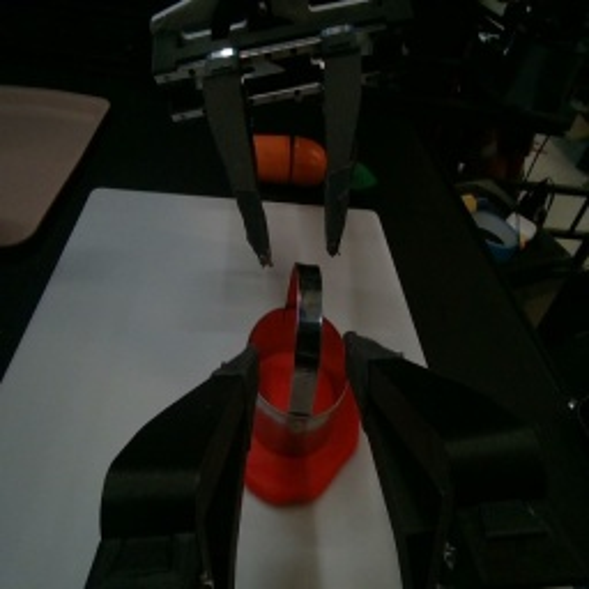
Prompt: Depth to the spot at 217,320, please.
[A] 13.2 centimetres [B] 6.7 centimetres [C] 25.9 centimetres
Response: [C]

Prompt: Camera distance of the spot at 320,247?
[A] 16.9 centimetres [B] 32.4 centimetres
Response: [B]

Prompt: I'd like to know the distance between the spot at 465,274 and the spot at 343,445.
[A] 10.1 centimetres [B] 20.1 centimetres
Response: [B]

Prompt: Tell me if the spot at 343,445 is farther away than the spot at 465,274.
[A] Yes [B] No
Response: [B]

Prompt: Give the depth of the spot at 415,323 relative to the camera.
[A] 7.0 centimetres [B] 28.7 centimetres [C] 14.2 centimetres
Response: [B]

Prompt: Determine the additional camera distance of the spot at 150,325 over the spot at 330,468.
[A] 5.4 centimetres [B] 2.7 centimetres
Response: [A]

